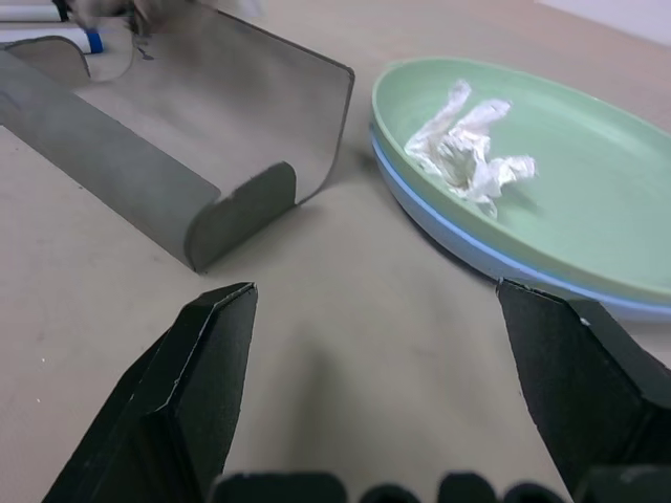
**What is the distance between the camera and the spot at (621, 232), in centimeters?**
Approximately 20.8 centimeters.

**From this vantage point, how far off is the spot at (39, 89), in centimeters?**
Approximately 16.7 centimeters.

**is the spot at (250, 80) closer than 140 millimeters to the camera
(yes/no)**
No.

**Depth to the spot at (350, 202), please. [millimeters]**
Approximately 194 millimeters.

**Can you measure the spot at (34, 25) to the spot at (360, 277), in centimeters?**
Approximately 27.2 centimeters.

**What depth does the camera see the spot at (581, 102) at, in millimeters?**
Approximately 262 millimeters.

